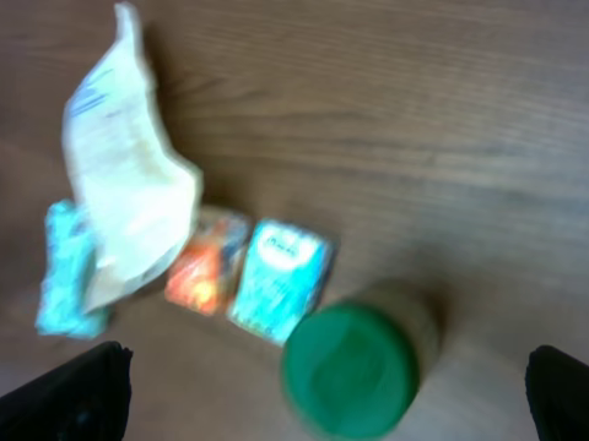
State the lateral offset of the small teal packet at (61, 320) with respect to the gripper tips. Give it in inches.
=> left: 9.8
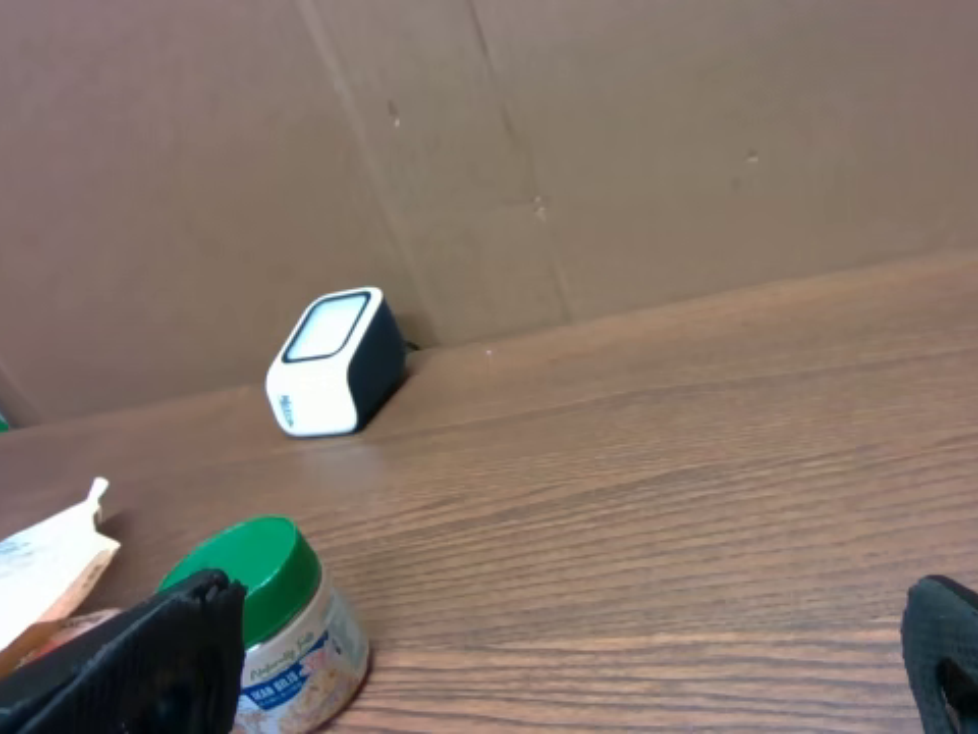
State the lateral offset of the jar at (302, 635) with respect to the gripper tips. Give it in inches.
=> left: 5.0
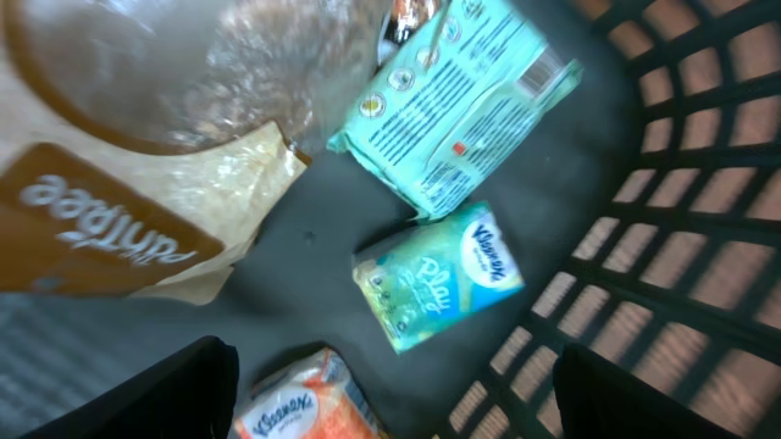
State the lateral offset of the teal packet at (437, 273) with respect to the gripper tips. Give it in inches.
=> right: 0.9
